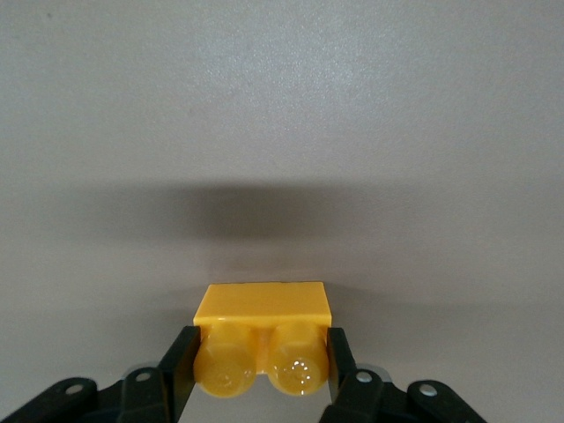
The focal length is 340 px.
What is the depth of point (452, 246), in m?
0.182
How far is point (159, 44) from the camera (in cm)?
15.5
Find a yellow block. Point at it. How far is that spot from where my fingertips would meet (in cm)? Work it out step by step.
Where the fingertips would meet: pixel (263, 344), depth ~ 16.4 cm
Yellow block: pixel (261, 326), depth ~ 15.3 cm
Forward = object depth - fingertip depth = 15.3 - 16.4 = -1.1 cm
Right of the fingertips ~ 0.0 cm
Down from the fingertips ~ -1.2 cm
Straight-line distance = sqrt(forward**2 + right**2 + down**2) = sqrt((-1.1)**2 + 0.0**2 + (-1.2)**2) = 1.6 cm
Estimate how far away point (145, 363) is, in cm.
19.4
